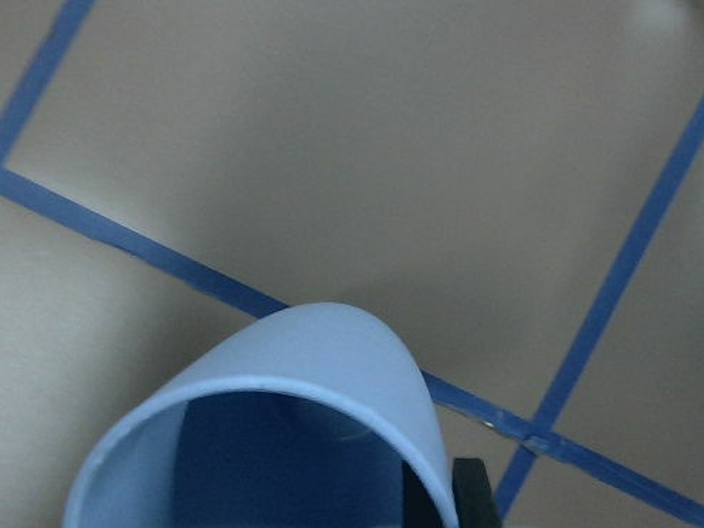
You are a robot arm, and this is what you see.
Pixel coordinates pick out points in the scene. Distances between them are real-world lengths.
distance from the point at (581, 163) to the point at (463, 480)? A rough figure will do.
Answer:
16 cm or so.
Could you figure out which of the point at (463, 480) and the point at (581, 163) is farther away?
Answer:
The point at (581, 163), it's more distant.
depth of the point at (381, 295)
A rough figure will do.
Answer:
26 cm or so.
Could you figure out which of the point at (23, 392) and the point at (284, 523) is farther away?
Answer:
That would be the point at (23, 392).
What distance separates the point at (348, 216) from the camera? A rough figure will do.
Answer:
I'd say 26 cm.
